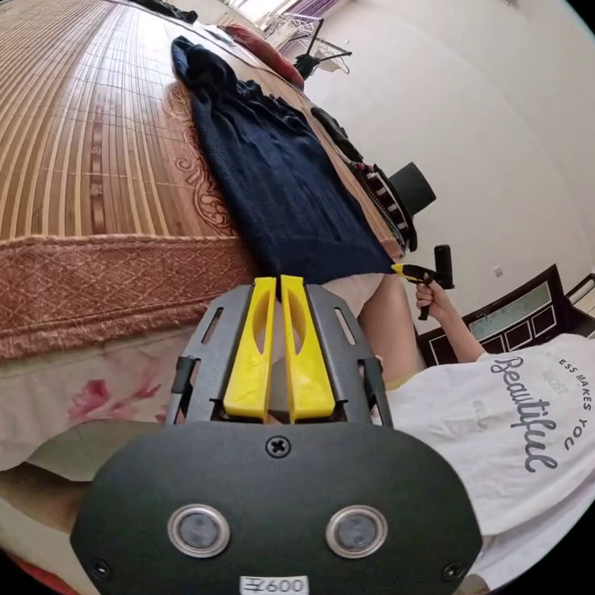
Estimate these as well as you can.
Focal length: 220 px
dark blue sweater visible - YES.
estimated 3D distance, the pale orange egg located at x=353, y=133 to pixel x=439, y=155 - Can't see any pale orange egg.
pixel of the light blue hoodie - No light blue hoodie visible.
